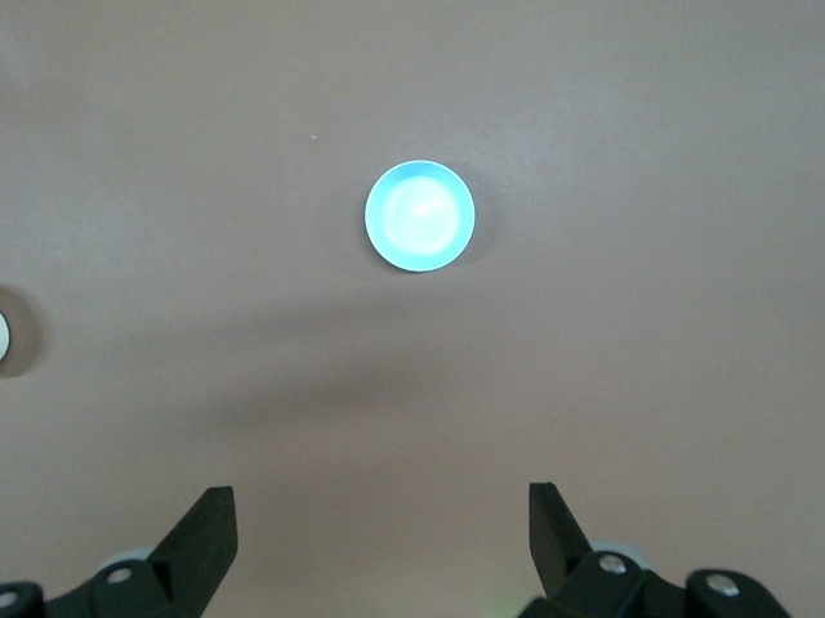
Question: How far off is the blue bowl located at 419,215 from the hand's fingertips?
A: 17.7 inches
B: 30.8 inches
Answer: A

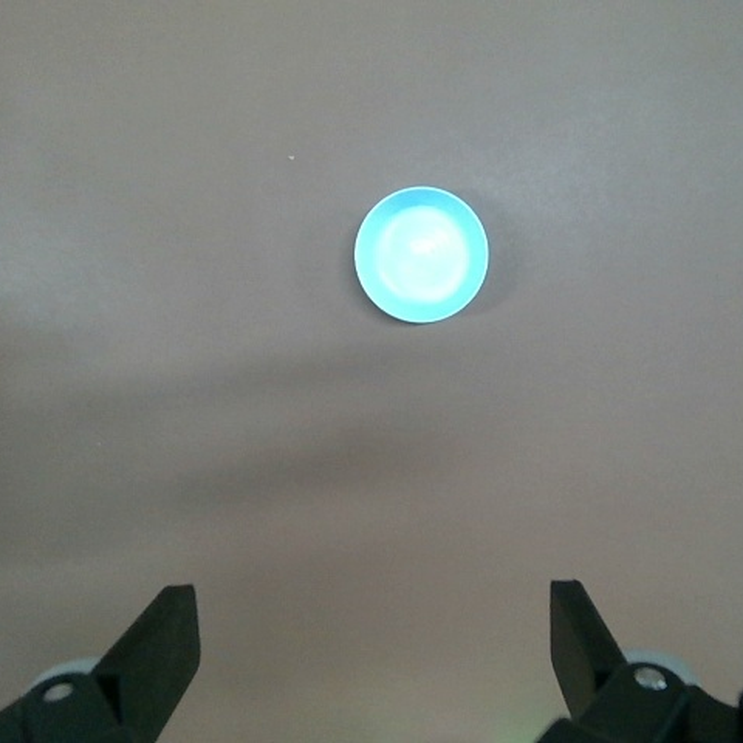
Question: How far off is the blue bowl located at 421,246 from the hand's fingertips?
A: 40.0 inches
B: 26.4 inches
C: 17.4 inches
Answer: C

